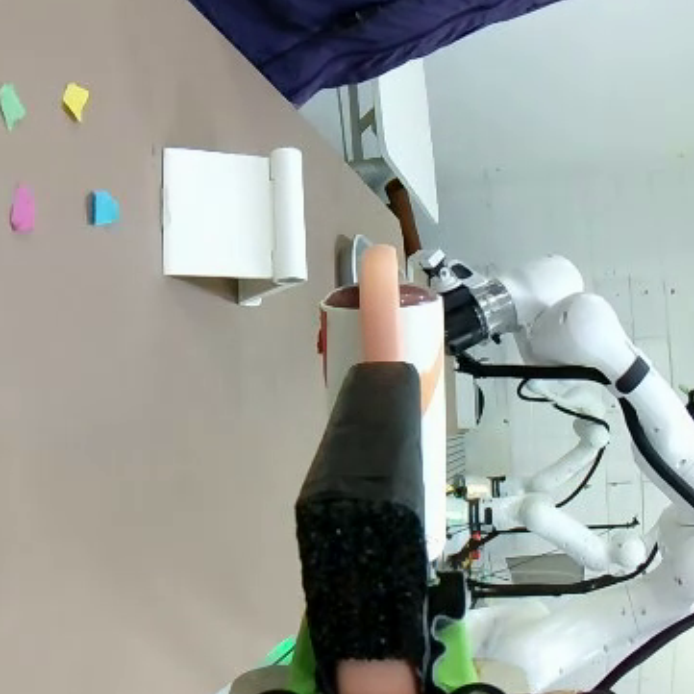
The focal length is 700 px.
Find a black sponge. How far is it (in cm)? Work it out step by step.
Pixel: (362, 493)
Edge pixels: (305, 598), (425, 593)
Apparent span = sqrt((425 - 305)**2 + (598 - 593)**2) = 120 px
True span ~ 1.7 cm
Distance from the camera = focal length * true span / apparent span = 700 * 1.7 / 120 = 9.9 cm
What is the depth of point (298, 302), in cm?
78.0
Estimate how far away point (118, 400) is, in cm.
44.7
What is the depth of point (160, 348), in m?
0.500
